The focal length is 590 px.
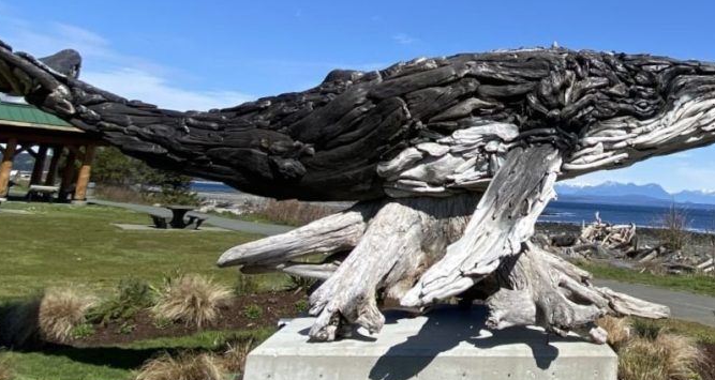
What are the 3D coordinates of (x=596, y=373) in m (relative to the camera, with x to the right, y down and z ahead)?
(1.87, 1.43, 4.56)

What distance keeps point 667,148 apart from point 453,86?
1997 mm

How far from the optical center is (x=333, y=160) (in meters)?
5.04

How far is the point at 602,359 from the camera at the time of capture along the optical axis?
4.57 metres

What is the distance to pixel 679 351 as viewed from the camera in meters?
6.02

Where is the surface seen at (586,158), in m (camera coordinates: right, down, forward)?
(1.94, -0.26, 4.91)

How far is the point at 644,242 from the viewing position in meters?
31.0

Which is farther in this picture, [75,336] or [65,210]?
[65,210]

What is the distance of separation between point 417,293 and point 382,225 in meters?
1.31

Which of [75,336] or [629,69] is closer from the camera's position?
[629,69]

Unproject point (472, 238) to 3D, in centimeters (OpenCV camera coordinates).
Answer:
(82, 34, 419)

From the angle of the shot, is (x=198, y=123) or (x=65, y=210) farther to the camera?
(x=65, y=210)

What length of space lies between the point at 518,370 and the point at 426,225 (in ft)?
4.54

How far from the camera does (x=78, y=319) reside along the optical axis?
7.28 m

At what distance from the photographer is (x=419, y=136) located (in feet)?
16.1

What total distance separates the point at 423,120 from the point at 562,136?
1.14m

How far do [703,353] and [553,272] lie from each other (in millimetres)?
2771

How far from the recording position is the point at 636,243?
81.0ft

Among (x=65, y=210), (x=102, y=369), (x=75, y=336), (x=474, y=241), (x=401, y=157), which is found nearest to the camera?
(x=474, y=241)

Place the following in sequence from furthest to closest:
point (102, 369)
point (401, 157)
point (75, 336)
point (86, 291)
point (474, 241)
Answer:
point (86, 291), point (75, 336), point (102, 369), point (401, 157), point (474, 241)

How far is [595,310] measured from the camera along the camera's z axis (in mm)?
4469

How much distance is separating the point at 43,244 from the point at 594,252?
19.9 m

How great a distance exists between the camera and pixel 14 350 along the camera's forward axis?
644 centimetres
